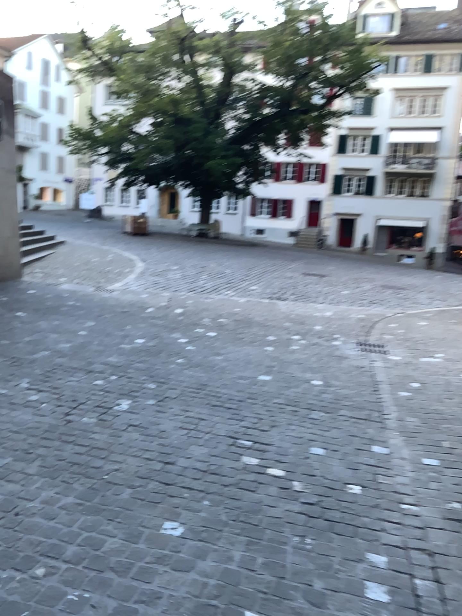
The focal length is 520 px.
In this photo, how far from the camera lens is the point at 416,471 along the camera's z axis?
10.2ft

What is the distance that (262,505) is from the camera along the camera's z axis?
2561 millimetres

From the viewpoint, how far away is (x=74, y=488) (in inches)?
99.8

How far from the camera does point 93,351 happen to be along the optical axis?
4848 millimetres

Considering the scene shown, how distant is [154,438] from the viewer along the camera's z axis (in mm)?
3193

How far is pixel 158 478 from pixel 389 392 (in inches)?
102

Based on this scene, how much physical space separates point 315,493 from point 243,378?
6.05 ft

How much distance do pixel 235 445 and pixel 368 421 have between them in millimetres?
1182

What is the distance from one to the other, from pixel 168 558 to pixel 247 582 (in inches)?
13.3

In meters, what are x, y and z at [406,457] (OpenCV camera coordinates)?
(1.12, 0.99, 3.29)

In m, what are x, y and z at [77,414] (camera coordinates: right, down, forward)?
(-1.02, 0.75, 3.45)

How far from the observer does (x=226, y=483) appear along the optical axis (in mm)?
2725

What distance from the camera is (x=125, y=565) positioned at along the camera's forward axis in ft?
6.63

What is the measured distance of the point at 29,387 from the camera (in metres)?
3.88

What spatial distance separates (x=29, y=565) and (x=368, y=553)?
1406 millimetres

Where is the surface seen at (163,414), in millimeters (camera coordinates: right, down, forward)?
(-462, 783, 3598)

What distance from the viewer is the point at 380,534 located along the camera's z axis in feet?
7.95
